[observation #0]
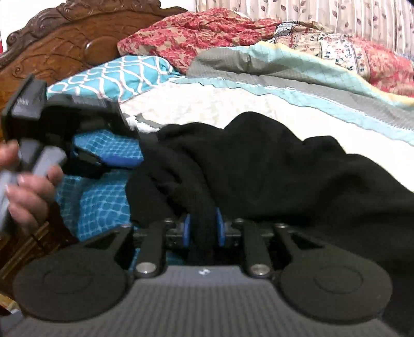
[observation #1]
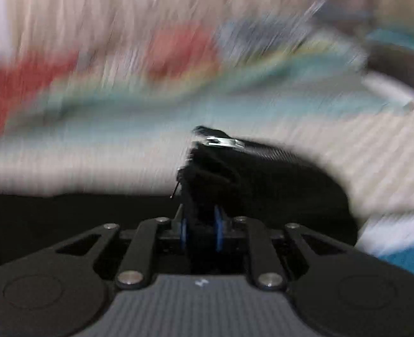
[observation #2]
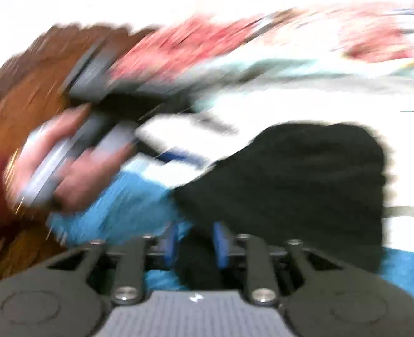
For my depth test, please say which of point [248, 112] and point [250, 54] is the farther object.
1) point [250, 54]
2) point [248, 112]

1

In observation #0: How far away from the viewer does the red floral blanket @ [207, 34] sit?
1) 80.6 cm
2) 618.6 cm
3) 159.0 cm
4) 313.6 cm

1

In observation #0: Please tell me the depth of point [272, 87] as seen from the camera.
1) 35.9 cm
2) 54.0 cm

2

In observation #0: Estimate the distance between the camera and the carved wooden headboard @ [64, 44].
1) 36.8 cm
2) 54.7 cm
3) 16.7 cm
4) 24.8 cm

2

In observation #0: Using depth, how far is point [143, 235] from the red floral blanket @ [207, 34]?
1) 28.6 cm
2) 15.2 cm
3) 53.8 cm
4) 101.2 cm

4

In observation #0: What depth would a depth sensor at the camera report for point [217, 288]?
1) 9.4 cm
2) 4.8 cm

2

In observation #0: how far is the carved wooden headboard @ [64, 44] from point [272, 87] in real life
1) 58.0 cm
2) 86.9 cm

2

